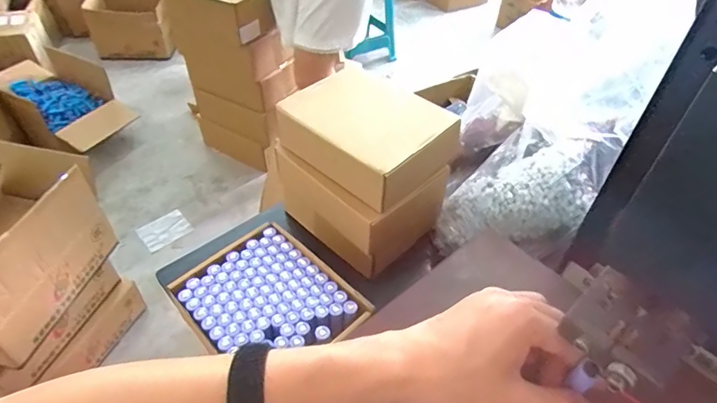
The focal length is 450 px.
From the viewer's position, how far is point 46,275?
887mm

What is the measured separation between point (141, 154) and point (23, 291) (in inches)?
34.94

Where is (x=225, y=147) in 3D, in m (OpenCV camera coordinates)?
(-0.531, -0.214, 1.776)

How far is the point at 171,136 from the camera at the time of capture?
1709 mm

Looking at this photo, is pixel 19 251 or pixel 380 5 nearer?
pixel 19 251

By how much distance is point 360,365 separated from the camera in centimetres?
26.7

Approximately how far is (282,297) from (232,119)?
1312 millimetres

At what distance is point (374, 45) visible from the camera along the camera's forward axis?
220.8 cm

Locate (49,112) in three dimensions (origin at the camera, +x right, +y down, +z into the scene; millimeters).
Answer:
(-1093, -315, 1578)

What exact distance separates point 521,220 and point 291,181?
26.2 centimetres

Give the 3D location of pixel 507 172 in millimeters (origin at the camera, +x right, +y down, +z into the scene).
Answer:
(156, -31, 466)

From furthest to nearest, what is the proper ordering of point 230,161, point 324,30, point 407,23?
point 407,23 > point 230,161 > point 324,30

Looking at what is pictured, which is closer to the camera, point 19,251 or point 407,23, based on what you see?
point 19,251

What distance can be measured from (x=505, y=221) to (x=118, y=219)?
135.9cm

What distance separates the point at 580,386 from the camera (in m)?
0.29

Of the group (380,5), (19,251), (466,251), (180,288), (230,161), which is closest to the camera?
(466,251)

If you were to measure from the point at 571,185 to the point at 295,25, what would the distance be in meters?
1.01

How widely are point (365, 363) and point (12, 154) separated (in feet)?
3.47

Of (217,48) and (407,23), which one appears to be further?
(407,23)

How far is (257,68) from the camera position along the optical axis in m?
1.42

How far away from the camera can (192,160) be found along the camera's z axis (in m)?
1.63

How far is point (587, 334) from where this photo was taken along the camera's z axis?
0.840ft

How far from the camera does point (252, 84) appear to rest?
1.46m
